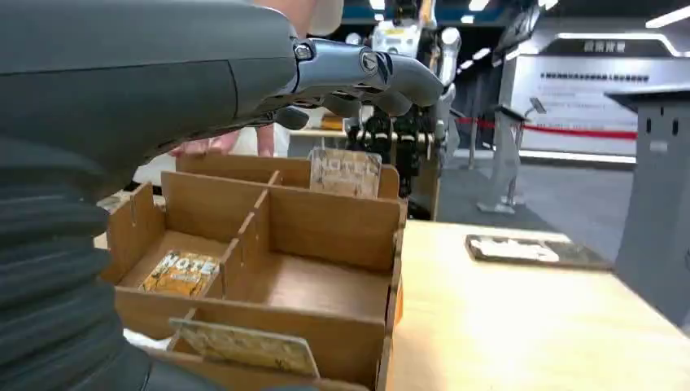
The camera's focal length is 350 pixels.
In the depth comparison of the box at column 325, row 236 and the spot at pixel column 254, row 374, the closer one is the spot at pixel column 254, row 374.
The distance from the camera to the spot at pixel column 286, row 294 is 23.9 centimeters.
The spot at pixel column 297, row 170 appears at a camera distance of 28.9 centimeters.
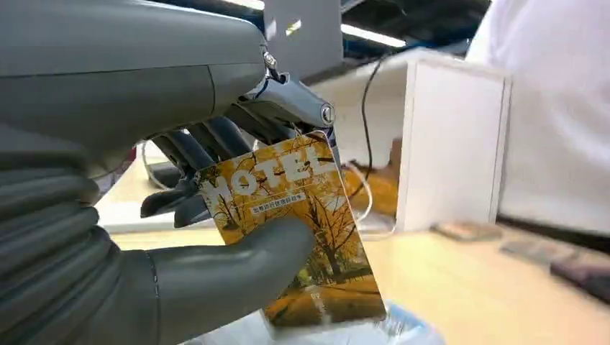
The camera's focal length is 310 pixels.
The distance from the camera to the spot at pixel column 369, row 220 is 48.4 centimeters.
The spot at pixel column 598, row 240 appears at a camera distance of 40.4 centimeters.
